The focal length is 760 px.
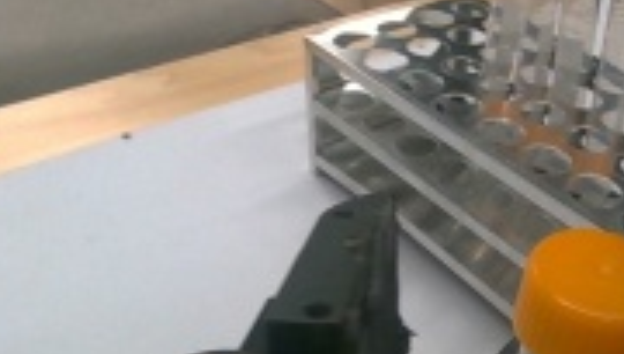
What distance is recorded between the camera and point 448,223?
0.31 meters

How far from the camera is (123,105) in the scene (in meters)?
0.49

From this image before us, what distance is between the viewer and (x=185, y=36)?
213.4 centimetres

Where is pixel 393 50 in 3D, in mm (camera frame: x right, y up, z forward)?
(37, 55, 334)

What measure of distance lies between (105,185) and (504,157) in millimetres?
204

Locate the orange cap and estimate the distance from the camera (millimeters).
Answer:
(598,303), 99 millimeters

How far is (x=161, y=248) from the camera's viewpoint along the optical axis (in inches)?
13.59

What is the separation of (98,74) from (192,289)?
1.72 meters

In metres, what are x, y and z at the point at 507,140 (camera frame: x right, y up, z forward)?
(0.072, 0.014, 0.272)

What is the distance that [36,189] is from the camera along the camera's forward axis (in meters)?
0.39

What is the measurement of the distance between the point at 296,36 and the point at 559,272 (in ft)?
1.56

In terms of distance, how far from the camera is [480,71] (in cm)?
31.9

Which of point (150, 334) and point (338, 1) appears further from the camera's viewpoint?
point (338, 1)

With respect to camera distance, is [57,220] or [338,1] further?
[338,1]

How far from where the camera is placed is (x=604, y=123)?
0.28 m

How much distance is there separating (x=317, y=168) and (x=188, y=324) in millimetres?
111

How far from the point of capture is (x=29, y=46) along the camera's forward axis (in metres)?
2.08
